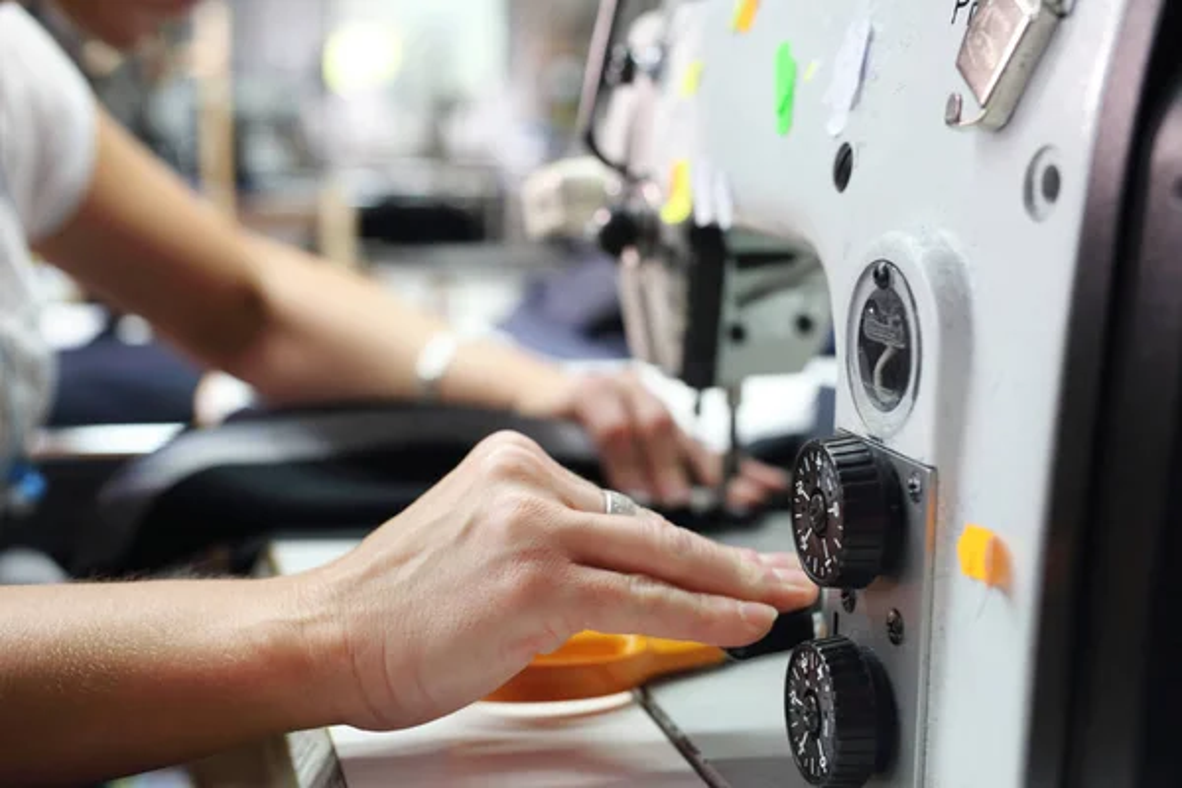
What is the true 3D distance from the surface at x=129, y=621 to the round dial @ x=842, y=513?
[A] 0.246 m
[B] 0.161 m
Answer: [A]
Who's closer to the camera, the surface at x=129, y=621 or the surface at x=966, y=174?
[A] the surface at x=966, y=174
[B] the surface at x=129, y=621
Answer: [A]
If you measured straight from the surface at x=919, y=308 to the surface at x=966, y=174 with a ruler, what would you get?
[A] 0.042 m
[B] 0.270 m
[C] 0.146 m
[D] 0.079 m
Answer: [A]
